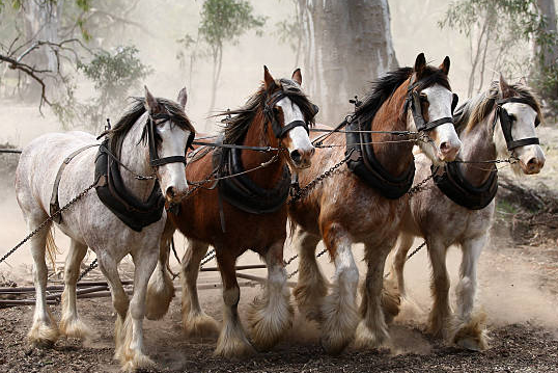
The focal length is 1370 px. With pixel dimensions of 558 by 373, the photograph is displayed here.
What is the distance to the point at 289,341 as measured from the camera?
11518 millimetres

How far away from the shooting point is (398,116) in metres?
10.4

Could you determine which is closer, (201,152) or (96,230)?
(96,230)

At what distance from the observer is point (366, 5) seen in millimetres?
22767

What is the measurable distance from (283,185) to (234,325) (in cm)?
119

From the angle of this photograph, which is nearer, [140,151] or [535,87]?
[140,151]

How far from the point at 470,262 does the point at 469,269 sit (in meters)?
0.10

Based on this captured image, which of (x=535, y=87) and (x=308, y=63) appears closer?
(x=308, y=63)

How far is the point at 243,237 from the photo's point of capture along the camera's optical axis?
10.3 m

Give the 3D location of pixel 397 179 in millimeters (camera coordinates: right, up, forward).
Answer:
(898, 55, 10347)

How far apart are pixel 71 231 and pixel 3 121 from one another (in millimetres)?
39391

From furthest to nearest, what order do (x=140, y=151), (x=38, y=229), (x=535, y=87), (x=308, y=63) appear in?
(x=535, y=87) → (x=308, y=63) → (x=38, y=229) → (x=140, y=151)

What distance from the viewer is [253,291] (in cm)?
1571

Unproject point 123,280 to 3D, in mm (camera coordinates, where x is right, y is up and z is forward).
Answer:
(-1612, -970, 14218)

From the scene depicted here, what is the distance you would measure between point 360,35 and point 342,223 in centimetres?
1252

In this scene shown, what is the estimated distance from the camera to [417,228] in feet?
40.0

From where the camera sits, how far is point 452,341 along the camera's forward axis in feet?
36.2

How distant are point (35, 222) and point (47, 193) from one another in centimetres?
101

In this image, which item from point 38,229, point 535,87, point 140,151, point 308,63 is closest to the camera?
point 140,151

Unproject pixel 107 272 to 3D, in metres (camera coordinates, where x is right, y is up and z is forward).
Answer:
(-1.25, -0.63, 9.95)

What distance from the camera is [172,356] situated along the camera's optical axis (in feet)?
34.7

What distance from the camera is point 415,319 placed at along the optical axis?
13389mm

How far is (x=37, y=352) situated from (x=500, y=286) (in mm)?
6892
